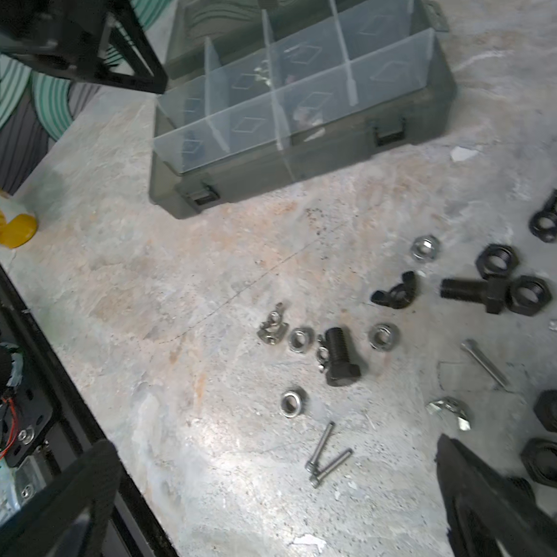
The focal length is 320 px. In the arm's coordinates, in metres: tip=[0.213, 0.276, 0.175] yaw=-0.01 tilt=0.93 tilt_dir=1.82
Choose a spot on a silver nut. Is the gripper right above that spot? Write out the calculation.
Silver nut: pixel (294, 401)
Where the gripper would land: (343, 442)
Error right in the image ≈ -0.037 m
Error up in the image ≈ 0.028 m
Image right, in the arm's axes = (cos(yaw), sin(yaw)) = (cos(-0.01), sin(-0.01)) = (1.000, -0.010)
Image up, in the arm's axes = (-sin(yaw), cos(yaw)) = (0.010, 1.000)
Move = error right × image right + error up × image up = -0.037 × (1.000, -0.010) + 0.028 × (0.010, 1.000) = (-0.037, 0.028) m
New position = tip + move = (0.213, 0.276) + (-0.037, 0.028) = (0.176, 0.304) m
Distance to move = √((-0.037)² + 0.028²) = 0.046 m
Lined up (within 0.02 m)? 0.046 ≥ 0.02, so no
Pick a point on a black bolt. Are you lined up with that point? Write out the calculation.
Black bolt: pixel (340, 354)
Where the gripper would land: (343, 442)
Error right in the image ≈ 0.005 m
Error up in the image ≈ 0.059 m
Image right, in the arm's axes = (cos(yaw), sin(yaw)) = (cos(-0.01), sin(-0.01)) = (1.000, -0.010)
Image up, in the arm's axes = (-sin(yaw), cos(yaw)) = (0.010, 1.000)
Move = error right × image right + error up × image up = 0.005 × (1.000, -0.010) + 0.059 × (0.010, 1.000) = (0.006, 0.059) m
New position = tip + move = (0.213, 0.276) + (0.006, 0.059) = (0.219, 0.335) m
Distance to move = √(0.006² + 0.059²) = 0.059 m
Lined up (within 0.02 m)? 0.059 ≥ 0.02, so no
